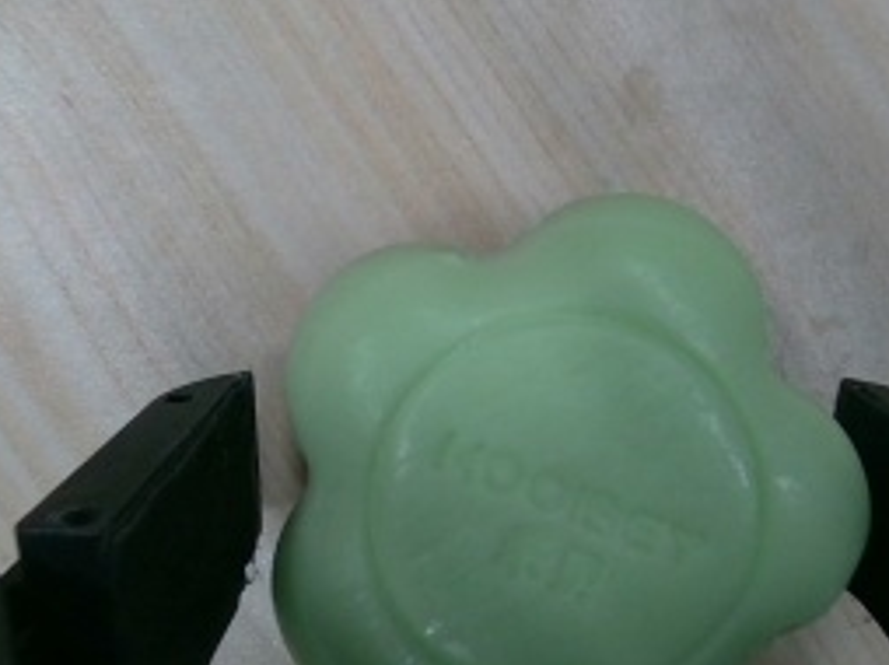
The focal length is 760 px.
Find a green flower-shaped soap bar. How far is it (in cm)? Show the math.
Pixel: (582, 516)
Edges: (309, 488), (862, 488)
Apparent span = 862 - 309 = 553 px
Physical span ≈ 5.7 cm
Depth = focal length · physical span / apparent span = 760 · 5.7 / 553 = 7.8 cm
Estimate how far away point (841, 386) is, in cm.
9.2
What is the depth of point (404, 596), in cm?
7.5
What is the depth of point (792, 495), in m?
0.07
